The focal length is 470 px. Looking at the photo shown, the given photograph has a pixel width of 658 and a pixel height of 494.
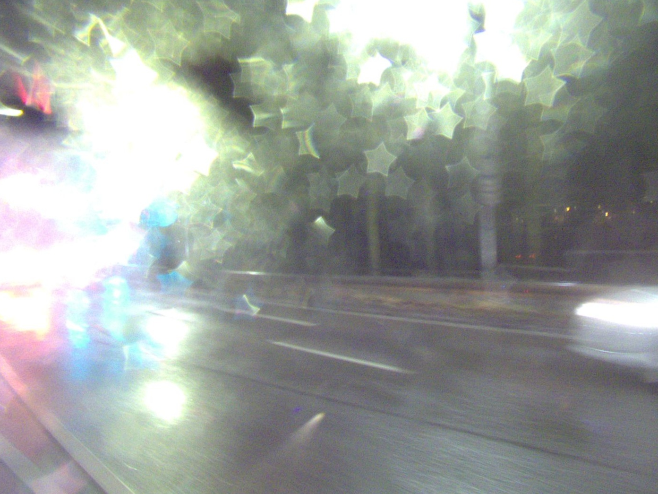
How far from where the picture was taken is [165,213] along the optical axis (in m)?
34.0

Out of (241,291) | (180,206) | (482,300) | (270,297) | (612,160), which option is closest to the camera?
(482,300)

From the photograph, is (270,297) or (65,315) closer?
(65,315)

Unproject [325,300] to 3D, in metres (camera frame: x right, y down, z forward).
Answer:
(-0.09, 1.41, 12.71)

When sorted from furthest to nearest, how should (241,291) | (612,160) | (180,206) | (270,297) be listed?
(180,206)
(612,160)
(241,291)
(270,297)

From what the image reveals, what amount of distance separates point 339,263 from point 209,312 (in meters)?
8.87

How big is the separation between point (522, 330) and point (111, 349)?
37.8 meters

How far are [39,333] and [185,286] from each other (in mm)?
10762

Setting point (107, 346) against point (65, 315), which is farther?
point (107, 346)

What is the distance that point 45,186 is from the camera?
37.1 m

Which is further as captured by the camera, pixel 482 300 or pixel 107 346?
pixel 107 346

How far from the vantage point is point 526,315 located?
8583 millimetres

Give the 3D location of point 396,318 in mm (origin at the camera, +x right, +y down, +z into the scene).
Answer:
(1490, 1520, 10268)

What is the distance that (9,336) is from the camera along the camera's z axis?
8.99m

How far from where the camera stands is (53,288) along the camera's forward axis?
2327 centimetres

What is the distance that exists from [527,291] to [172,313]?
840 cm

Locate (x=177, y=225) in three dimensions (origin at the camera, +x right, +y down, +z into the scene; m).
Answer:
(-10.67, -1.46, 33.72)

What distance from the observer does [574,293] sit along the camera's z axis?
8.25m

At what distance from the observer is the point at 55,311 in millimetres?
13168

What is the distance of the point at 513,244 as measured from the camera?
18585 millimetres

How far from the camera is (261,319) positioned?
1061 centimetres

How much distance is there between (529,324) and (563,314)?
25.5 inches

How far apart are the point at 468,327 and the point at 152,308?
8.81 metres
